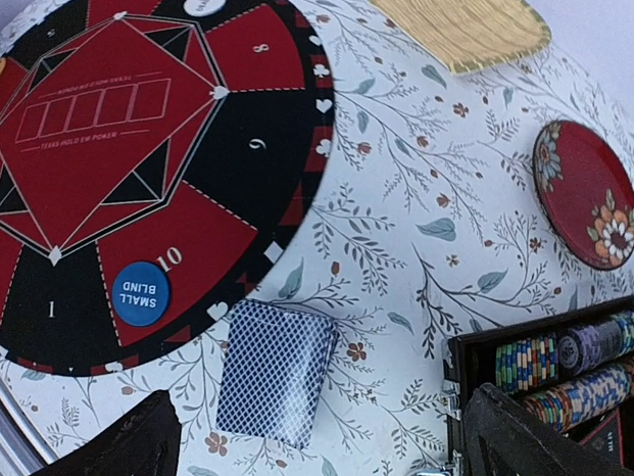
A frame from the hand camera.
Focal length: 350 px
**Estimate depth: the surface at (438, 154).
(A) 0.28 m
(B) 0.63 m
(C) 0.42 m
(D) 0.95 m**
(A)

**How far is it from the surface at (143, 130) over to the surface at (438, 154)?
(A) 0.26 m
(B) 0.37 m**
(A)

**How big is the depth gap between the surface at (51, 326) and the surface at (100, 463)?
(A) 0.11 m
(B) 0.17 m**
(B)

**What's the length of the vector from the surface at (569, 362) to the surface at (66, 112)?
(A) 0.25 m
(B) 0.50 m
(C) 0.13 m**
(B)

